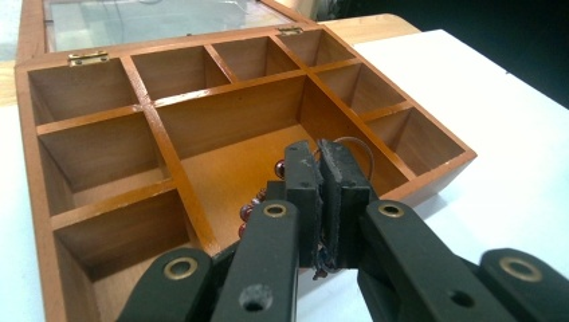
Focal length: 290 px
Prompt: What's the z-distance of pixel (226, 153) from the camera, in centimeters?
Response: Roughly 24 cm.

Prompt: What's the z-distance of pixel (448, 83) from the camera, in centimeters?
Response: Roughly 37 cm.

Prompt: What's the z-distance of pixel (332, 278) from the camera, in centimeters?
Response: Roughly 19 cm.

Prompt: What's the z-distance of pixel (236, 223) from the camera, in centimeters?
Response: Roughly 20 cm.

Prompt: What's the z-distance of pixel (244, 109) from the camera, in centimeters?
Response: Roughly 23 cm.

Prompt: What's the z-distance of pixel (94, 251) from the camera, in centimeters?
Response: Roughly 15 cm.

